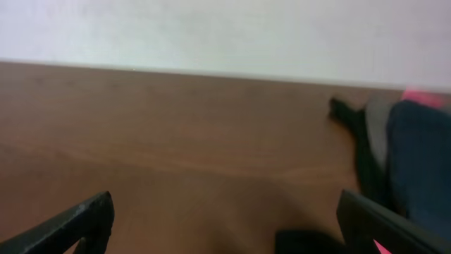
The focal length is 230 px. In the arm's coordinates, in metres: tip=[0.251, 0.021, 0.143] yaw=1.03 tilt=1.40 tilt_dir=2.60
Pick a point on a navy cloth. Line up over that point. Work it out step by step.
Navy cloth: at (418, 126)
Going straight down, the gripper lands: below the image
Gap right in the image ≈ 0.291 m
Gap up in the image ≈ 0.223 m
Image right, in the arm's axes = (cos(yaw), sin(yaw)) = (cos(1.03), sin(1.03)) = (0.515, 0.857)
Image up, in the arm's axes = (-sin(yaw), cos(yaw)) = (-0.857, 0.515)
Move = gap right × image right + gap up × image up = 0.291 × (0.515, 0.857) + 0.223 × (-0.857, 0.515) = (-0.041, 0.364) m
Goal = tip + move = (0.251, 0.021) + (-0.041, 0.364) = (0.210, 0.385) m
Length of the move = √((-0.041)² + 0.364²) = 0.366 m
Lined up already (within 0.02 m)? 0.366 ≥ 0.02, so no
